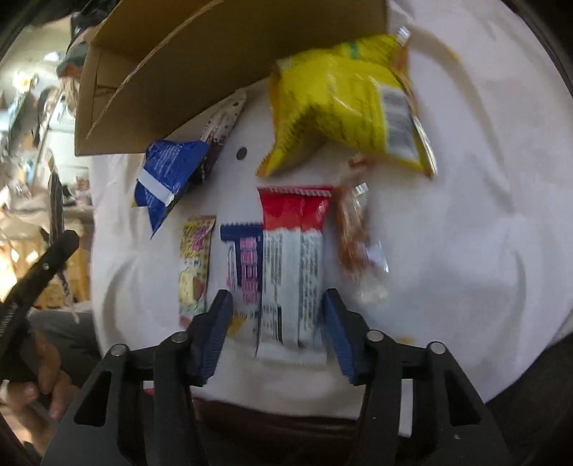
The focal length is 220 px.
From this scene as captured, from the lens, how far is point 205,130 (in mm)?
149

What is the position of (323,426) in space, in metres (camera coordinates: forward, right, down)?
(0.114, 0.033, 0.135)

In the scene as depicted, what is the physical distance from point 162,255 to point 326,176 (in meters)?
0.172

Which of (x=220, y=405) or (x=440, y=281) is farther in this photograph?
(x=220, y=405)

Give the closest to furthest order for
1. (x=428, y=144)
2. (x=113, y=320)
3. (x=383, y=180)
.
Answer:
(x=428, y=144)
(x=383, y=180)
(x=113, y=320)

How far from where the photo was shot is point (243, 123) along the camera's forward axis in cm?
14.7

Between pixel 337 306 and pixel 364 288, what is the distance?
0.022m

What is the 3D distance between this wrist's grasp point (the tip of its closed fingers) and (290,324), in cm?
2.5

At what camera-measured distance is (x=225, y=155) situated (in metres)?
0.156

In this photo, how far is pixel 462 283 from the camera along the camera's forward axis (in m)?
0.079

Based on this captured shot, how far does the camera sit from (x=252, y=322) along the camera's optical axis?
0.411 feet

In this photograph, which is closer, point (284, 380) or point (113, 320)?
point (284, 380)

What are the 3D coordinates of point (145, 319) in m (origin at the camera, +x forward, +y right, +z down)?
(0.215, -0.156, 0.096)

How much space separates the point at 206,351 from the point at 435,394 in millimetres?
80

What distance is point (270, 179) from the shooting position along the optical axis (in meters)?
0.135

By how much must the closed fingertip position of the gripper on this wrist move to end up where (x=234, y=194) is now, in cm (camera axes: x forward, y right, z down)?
(2.3, -3.1, -6.8)

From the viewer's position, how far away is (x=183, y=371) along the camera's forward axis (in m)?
0.060

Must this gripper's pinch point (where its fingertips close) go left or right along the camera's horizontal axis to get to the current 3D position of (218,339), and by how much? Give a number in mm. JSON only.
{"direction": "left", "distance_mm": 27}

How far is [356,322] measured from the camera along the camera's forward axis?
3.22 inches

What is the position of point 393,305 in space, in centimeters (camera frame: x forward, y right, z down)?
(9.7, 5.9, 3.4)

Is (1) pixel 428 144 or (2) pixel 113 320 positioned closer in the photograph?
(1) pixel 428 144

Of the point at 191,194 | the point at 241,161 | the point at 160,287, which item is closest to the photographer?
the point at 241,161

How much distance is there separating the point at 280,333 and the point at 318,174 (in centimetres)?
8.9

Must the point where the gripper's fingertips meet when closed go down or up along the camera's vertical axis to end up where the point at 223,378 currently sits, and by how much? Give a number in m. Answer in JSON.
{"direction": "down", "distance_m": 0.081}

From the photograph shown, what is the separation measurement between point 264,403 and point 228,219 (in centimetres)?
14.7

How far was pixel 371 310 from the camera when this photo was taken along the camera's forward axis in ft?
0.338

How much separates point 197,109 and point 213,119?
0.060 feet
